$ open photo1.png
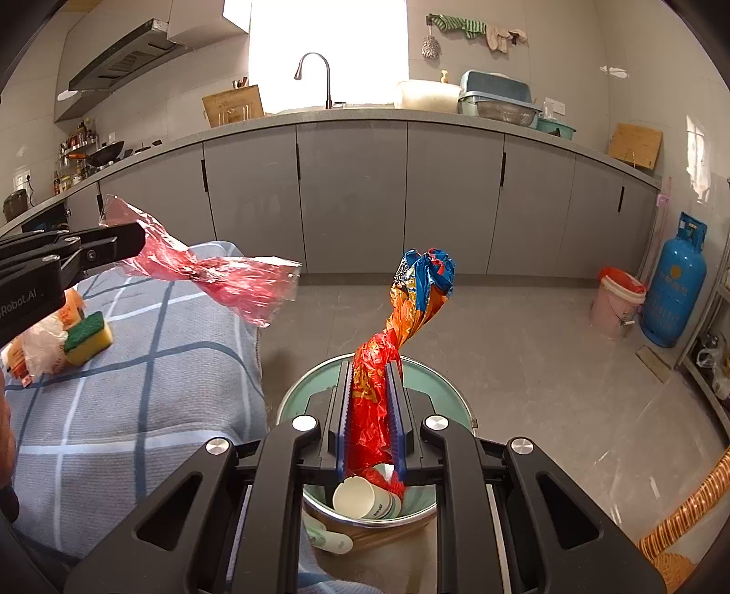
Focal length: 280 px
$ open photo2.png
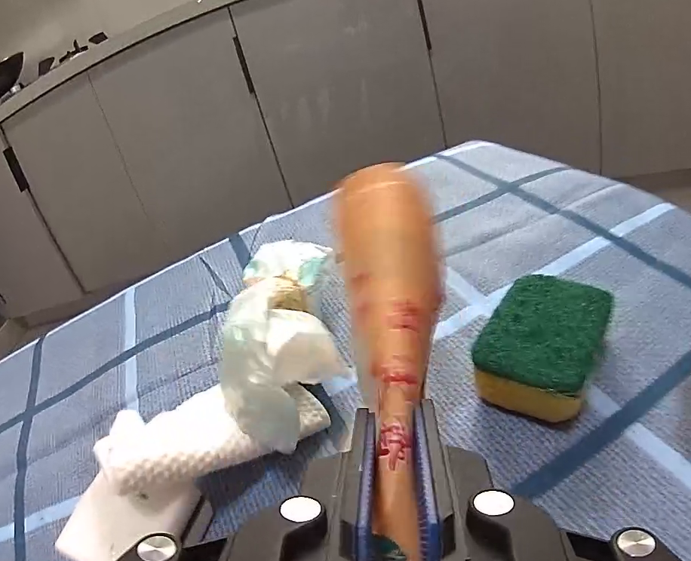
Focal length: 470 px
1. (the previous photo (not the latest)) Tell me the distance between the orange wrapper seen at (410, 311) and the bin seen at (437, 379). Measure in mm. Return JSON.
{"result_mm": 204}
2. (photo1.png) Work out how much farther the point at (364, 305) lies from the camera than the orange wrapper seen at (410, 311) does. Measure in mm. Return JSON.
{"result_mm": 1015}
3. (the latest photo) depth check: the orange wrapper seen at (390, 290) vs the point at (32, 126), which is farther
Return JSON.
{"result": "point at (32, 126)"}
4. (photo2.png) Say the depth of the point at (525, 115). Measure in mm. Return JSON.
{"result_mm": 1061}
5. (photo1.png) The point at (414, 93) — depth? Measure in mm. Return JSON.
{"result_mm": 859}
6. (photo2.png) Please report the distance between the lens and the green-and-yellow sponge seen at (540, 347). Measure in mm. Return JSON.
{"result_mm": 184}
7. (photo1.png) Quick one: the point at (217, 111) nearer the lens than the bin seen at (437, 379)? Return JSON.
{"result": false}
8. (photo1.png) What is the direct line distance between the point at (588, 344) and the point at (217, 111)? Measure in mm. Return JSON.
{"result_mm": 2201}
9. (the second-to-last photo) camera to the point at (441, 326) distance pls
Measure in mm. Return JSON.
{"result_mm": 1061}
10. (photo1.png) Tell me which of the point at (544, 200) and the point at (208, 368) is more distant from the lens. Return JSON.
{"result": "point at (544, 200)"}
